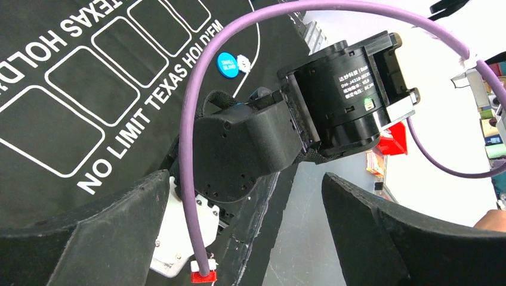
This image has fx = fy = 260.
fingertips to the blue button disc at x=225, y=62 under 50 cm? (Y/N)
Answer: Y.
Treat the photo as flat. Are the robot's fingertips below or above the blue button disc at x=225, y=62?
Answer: Below.
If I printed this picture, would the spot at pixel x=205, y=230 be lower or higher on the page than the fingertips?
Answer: Lower.
